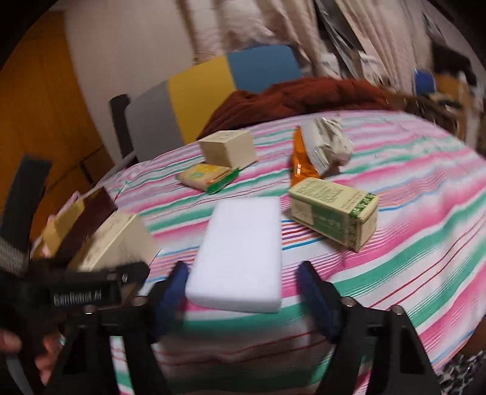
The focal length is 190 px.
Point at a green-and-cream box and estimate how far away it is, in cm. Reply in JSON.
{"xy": [334, 215], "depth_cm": 11.7}
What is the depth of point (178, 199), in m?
0.261
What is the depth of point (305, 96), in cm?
42.1
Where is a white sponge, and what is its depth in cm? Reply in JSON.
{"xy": [243, 252], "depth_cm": 12.1}
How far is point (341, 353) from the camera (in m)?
0.042
